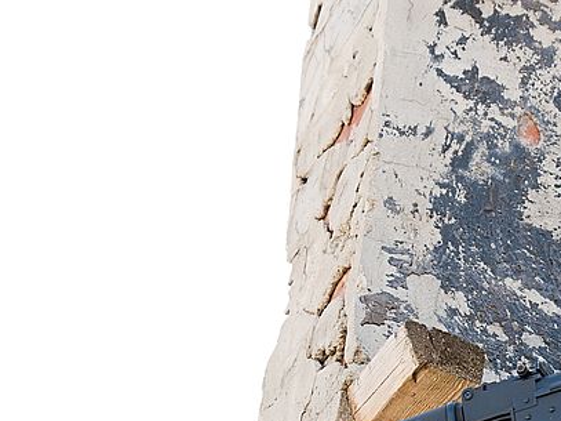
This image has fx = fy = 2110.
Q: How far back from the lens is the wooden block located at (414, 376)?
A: It's roughly 162.0 cm from the lens.
